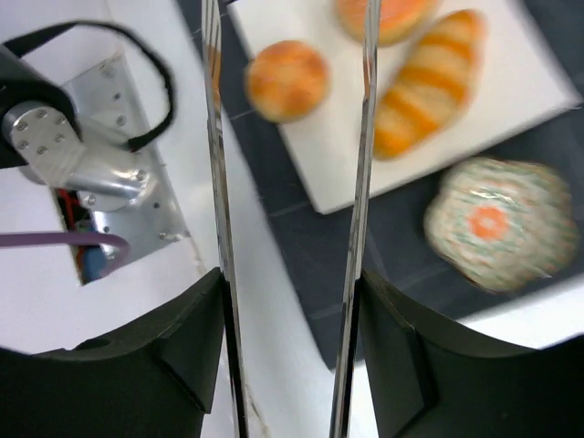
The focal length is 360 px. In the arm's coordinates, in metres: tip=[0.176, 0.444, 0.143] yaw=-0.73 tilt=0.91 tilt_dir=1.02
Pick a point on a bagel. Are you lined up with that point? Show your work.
Bagel: pixel (383, 14)
Where the gripper would land if lowered straight down: (336, 253)
Gap right in the image ~ 0.041 m
Gap up in the image ~ 0.186 m
Image right, in the arm's axes = (cos(yaw), sin(yaw)) = (cos(-0.73), sin(-0.73)) = (0.745, -0.667)
Image up, in the arm's axes = (-sin(yaw), cos(yaw)) = (0.667, 0.745)
Move = gap right * image right + gap up * image up = 0.041 * (0.745, -0.667) + 0.186 * (0.667, 0.745) = (0.155, 0.111) m
New position = tip + move = (0.176, 0.444) + (0.155, 0.111) = (0.331, 0.555) m
Length of the move = sqrt(0.155**2 + 0.111**2) = 0.191 m
Lined up (within 0.02 m)? 0.191 >= 0.02, so no
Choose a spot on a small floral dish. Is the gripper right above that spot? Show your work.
Small floral dish: pixel (493, 224)
Where the gripper would land if lowered straight down: (336, 253)
Gap right in the image ~ 0.127 m
Gap up in the image ~ 0.025 m
Image right, in the arm's axes = (cos(yaw), sin(yaw)) = (cos(-0.73), sin(-0.73)) = (0.745, -0.667)
Image up, in the arm's axes = (-sin(yaw), cos(yaw)) = (0.667, 0.745)
Move = gap right * image right + gap up * image up = 0.127 * (0.745, -0.667) + 0.025 * (0.667, 0.745) = (0.111, -0.066) m
New position = tip + move = (0.176, 0.444) + (0.111, -0.066) = (0.287, 0.378) m
Length of the move = sqrt(0.111**2 + (-0.066)**2) = 0.129 m
Lined up (within 0.02 m)? 0.129 >= 0.02, so no
